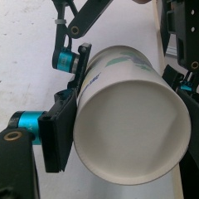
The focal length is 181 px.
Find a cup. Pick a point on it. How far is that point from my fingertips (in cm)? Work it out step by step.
Where the fingertips would meet: pixel (125, 111), depth ≈ 11.4 cm
Cup: pixel (133, 124), depth ≈ 7.9 cm
Ahead = object depth - fingertip depth = 7.9 - 11.4 = -3.5 cm
Right of the fingertips ≈ 0.0 cm
Down from the fingertips ≈ 0.3 cm
Distance = sqrt(ahead^2 + right^2 + down^2) = sqrt((-3.5)^2 + 0.0^2 + 0.3^2) = 3.5 cm
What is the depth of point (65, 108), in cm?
8.4
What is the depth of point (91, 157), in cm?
8.2
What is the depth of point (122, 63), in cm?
9.3
